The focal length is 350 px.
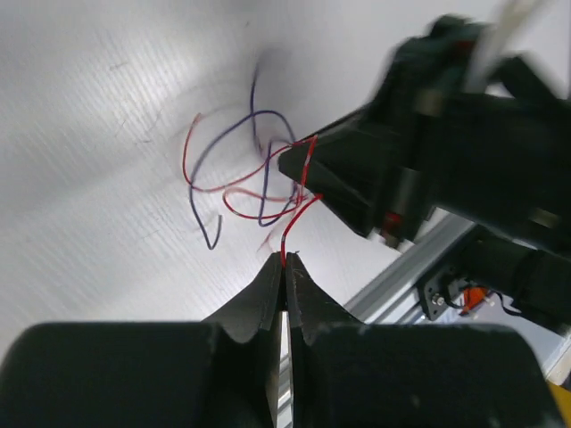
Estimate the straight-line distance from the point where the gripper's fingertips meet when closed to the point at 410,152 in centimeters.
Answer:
6.9

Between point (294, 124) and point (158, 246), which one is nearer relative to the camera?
point (158, 246)

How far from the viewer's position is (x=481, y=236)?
416 millimetres

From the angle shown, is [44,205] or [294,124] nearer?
[44,205]

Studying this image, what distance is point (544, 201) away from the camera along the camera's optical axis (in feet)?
0.426

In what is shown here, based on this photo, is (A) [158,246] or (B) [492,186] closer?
(B) [492,186]

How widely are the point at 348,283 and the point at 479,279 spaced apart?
0.183m

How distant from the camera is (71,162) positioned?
0.187 m

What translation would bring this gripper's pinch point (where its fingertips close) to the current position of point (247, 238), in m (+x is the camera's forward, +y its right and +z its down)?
(0.111, -0.028, -0.003)

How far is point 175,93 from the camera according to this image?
8.04 inches

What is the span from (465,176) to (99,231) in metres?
0.194

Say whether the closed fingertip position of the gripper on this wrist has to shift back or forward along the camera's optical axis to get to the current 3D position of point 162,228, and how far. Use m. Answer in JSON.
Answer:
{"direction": "forward", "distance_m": 0.074}

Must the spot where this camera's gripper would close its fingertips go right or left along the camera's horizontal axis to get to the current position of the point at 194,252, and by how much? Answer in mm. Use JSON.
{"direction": "left", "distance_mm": 63}

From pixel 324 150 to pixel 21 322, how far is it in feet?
0.640

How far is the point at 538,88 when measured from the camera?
13.3 centimetres

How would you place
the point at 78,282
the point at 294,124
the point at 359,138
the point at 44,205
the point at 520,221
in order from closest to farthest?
the point at 520,221, the point at 359,138, the point at 44,205, the point at 78,282, the point at 294,124

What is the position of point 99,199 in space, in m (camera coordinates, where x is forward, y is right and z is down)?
(0.199, -0.108, -0.012)

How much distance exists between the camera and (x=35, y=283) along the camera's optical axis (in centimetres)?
19.4

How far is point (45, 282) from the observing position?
7.73 inches

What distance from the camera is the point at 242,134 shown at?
23.4cm

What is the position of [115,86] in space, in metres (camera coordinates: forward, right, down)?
(0.187, -0.093, -0.072)

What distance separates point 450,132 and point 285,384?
113 millimetres

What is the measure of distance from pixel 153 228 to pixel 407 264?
27.1cm

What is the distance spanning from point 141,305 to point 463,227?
0.354 meters

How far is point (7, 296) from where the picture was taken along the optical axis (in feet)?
0.619

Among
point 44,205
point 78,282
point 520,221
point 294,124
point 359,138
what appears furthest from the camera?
point 294,124

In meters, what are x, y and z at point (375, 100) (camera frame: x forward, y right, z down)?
(0.144, 0.036, -0.049)
